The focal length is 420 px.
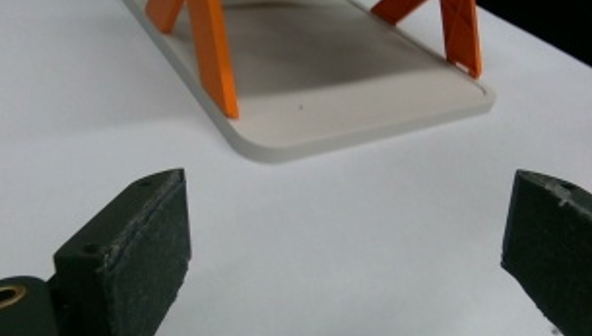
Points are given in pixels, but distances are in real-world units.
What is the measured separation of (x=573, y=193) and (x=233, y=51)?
255 millimetres

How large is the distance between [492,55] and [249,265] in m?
0.396

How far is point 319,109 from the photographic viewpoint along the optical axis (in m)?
0.265

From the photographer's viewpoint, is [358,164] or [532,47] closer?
[358,164]

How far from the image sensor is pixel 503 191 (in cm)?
25.6

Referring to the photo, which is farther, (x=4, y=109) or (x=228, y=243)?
(x=4, y=109)

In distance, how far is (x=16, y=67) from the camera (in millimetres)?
250

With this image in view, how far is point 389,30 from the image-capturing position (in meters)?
0.406

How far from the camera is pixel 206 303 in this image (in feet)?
0.519

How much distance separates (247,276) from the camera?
17.1 centimetres

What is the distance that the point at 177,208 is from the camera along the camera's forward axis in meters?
0.090

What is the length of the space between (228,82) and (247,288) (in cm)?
11.5

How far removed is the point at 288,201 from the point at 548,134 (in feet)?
0.796

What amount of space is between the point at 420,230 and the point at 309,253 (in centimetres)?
6.4

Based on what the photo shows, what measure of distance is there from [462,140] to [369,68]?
9.1cm

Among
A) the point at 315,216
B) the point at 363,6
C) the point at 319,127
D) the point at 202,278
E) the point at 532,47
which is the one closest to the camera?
the point at 202,278

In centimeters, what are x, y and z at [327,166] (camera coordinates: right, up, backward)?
(1.8, 0.1, -23.8)

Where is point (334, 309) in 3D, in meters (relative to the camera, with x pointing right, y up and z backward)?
(0.016, -0.056, -0.167)

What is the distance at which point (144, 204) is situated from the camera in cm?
8.0

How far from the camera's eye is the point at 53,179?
0.622 feet

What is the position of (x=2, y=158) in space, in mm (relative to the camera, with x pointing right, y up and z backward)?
(-132, 4, -193)

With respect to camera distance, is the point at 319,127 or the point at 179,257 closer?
the point at 179,257

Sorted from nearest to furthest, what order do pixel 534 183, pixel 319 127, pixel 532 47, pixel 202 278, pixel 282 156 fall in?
pixel 534 183 → pixel 202 278 → pixel 282 156 → pixel 319 127 → pixel 532 47
